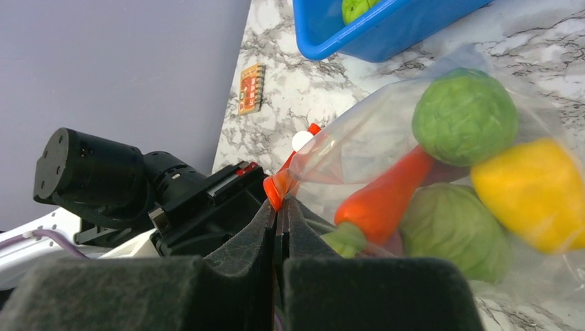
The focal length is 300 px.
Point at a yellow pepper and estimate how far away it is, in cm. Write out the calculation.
Location: (529, 185)
Endpoints: (511, 147), (563, 251)
Apparent size = √((563 − 511)² + (251 − 147)²) = 116 px
Real size ≈ 9.2 cm
Distance from the camera = focal length × real size ÷ apparent size = 300 × 9.2 ÷ 116 = 23.8 cm
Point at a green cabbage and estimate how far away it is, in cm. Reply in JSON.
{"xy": [452, 231], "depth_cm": 23.4}
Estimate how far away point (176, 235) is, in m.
0.21
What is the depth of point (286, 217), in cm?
11.6
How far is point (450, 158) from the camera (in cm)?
23.4
